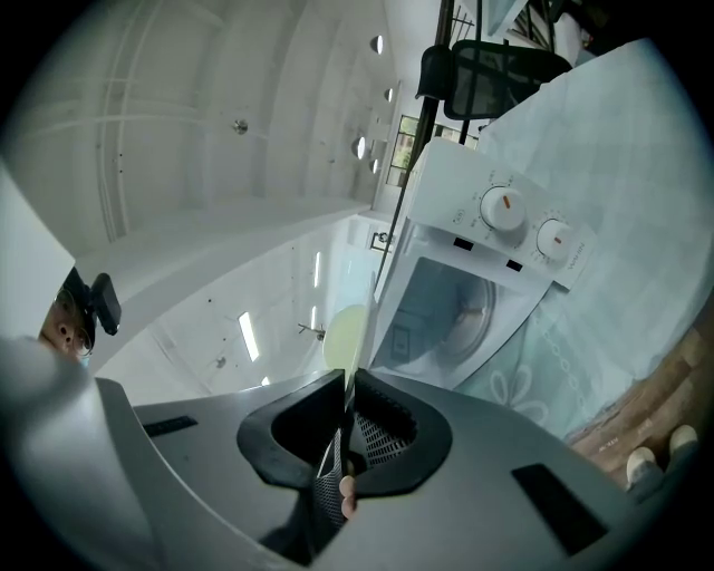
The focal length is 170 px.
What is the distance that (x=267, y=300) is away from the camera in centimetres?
392.8

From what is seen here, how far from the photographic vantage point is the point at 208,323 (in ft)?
7.939

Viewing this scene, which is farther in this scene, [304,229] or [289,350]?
[289,350]

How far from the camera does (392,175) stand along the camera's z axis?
15.215 feet

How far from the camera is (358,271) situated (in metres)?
5.241

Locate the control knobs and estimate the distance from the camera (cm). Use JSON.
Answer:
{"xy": [504, 206], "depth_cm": 10.8}

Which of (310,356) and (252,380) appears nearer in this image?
(252,380)

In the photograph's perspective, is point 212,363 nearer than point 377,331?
No

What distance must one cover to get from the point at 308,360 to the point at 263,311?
90.26 inches

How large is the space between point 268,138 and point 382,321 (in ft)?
11.713

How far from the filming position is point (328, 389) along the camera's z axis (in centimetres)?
8.6

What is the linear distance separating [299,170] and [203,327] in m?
3.638

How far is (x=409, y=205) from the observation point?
150 millimetres

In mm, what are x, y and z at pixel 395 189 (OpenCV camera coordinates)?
(1251, -3088, 4795)

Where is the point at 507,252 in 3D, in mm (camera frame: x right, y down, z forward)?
(158, -36, 140)

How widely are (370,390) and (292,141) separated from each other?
13.347ft

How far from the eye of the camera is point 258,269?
11.146 ft

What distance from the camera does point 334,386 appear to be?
91 millimetres
